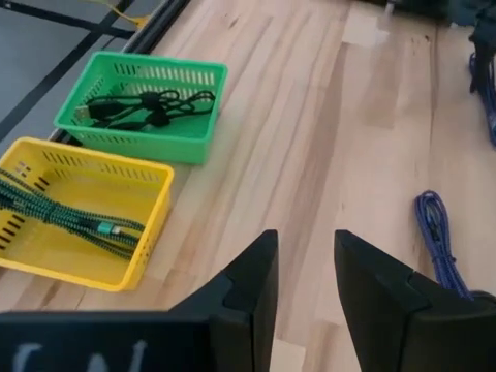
Input: Relative to the yellow basket located at (57, 248), tell me if the green basket located at (147, 103) is right or left in the image.
Options: right | left
Output: right
Input: Using the green basket located at (147, 103) as the anchor, which vertical direction in the image is the yellow basket located at (57, 248)? Answer up or down.
Options: down | up
Output: down
